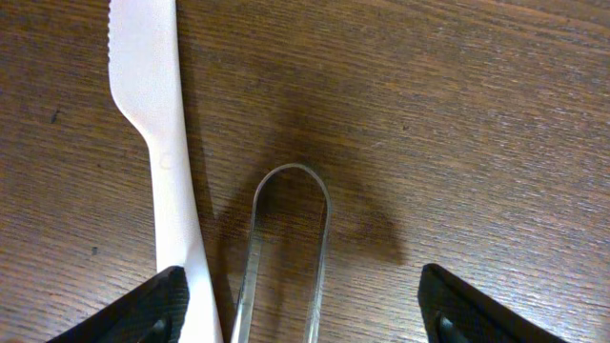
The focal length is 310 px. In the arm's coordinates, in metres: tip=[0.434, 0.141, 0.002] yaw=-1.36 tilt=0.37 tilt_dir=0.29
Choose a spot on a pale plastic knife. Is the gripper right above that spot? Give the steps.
Pale plastic knife: at (143, 34)
Spot straight below the gripper: (304, 268)
Error right in the image ≈ -0.052 m
Error up in the image ≈ 0.077 m
Image right, in the arm's axes = (cos(yaw), sin(yaw)) = (cos(-1.36), sin(-1.36)) = (0.209, -0.978)
Image up, in the arm's axes = (-sin(yaw), cos(yaw)) = (0.978, 0.209)
Move = error right × image right + error up × image up = -0.052 × (0.209, -0.978) + 0.077 × (0.978, 0.209) = (0.064, 0.067) m
New position = tip + move = (0.434, 0.141) + (0.064, 0.067) = (0.498, 0.208) m
Length of the move = √(0.064² + 0.067²) = 0.093 m
Lined up (within 0.02 m)? 0.093 ≥ 0.02, so no
